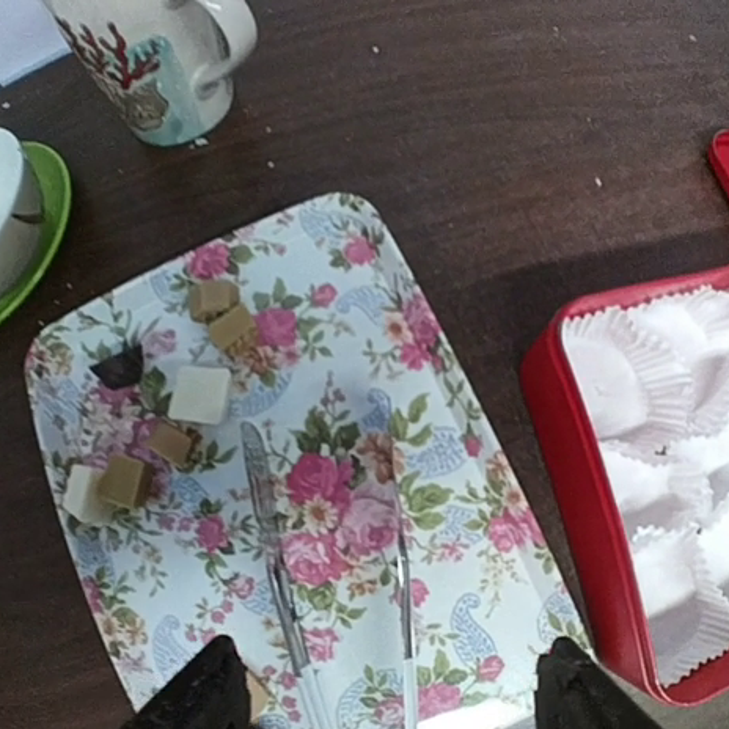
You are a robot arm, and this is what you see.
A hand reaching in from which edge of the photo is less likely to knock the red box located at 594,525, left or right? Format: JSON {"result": "left"}
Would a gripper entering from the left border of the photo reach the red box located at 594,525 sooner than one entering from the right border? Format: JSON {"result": "no"}
